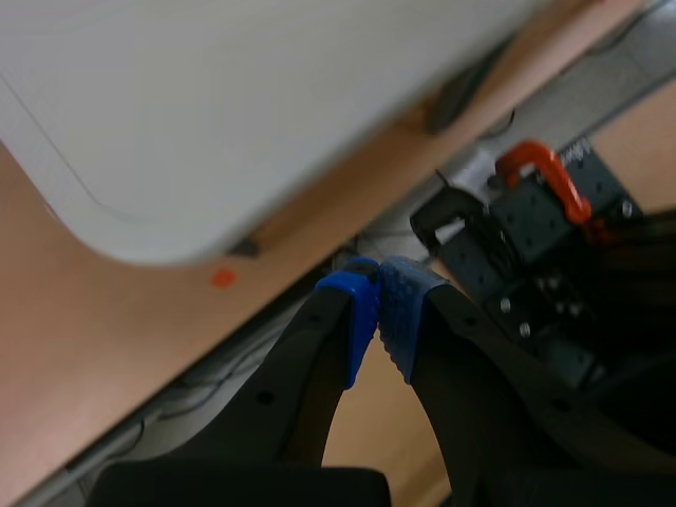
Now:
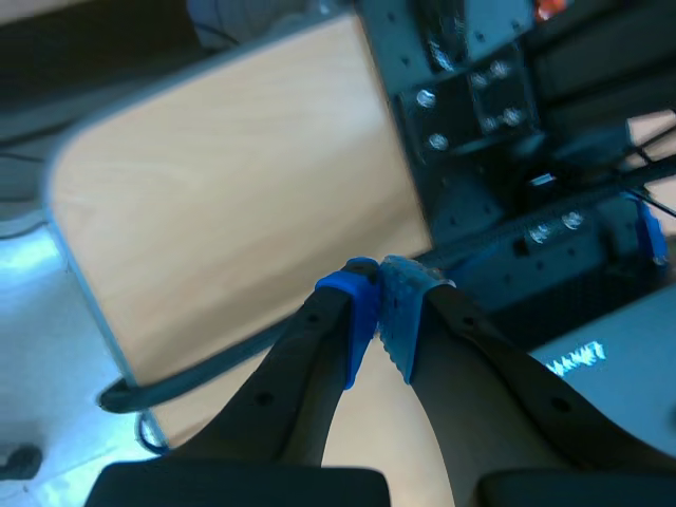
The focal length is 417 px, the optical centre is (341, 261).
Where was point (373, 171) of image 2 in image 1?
hidden
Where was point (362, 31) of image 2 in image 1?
[451, 268]
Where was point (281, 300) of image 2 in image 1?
hidden
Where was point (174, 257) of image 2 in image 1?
[374, 453]
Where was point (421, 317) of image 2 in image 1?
on the gripper
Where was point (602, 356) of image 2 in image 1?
out of view
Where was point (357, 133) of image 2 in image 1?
hidden
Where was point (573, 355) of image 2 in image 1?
out of view
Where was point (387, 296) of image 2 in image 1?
on the gripper
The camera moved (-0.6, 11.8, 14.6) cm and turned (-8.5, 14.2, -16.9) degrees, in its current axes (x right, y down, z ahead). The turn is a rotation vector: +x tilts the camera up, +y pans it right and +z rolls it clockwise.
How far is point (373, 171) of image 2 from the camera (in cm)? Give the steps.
Same point in image 1: hidden, so can't triangulate
Estimated depth ≈ 29.8 cm
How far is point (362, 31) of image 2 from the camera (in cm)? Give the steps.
Same point in image 1: (451, 268)
Lens distortion: small
Without the rotation = (451, 268) rotated by (8.5, -14.2, 16.9) degrees = (349, 223)
Parallax in y = 223 - 31 = 192 px
Pixels from centre = 223 - 261 = -38 px
Depth = (focal length × move down - pixels from centre × move ahead) / parallax = (417 × 11.8 - (-38) × 14.6) / 192 = (4920.6 - (-554.8)) / 192 = 5475.4 / 192 = 28.5 cm
